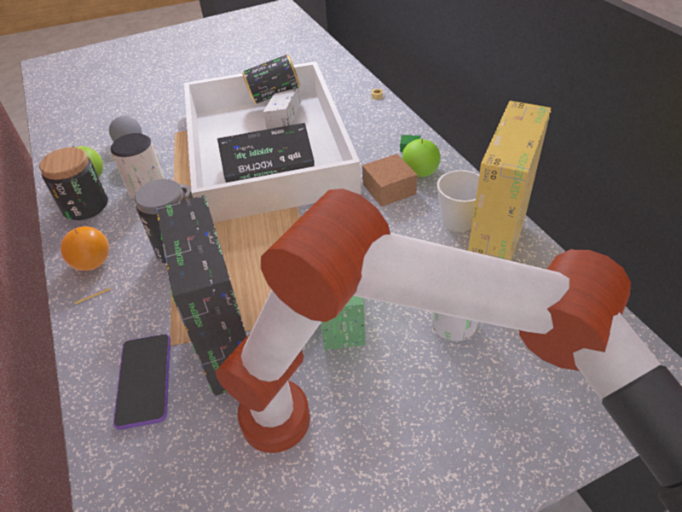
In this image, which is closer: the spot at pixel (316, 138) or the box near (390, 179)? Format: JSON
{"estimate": "box near (390, 179)"}
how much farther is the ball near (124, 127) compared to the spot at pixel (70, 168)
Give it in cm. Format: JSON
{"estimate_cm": 18.7}
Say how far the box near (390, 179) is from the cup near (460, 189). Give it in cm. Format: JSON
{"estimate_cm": 12.7}
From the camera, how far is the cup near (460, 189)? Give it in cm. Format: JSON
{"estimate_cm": 98.2}
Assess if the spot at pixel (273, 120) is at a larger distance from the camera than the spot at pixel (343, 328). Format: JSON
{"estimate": true}
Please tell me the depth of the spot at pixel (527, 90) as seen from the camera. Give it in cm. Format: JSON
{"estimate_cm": 106.3}
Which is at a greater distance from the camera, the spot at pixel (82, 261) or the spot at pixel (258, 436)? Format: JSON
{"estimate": "spot at pixel (82, 261)"}
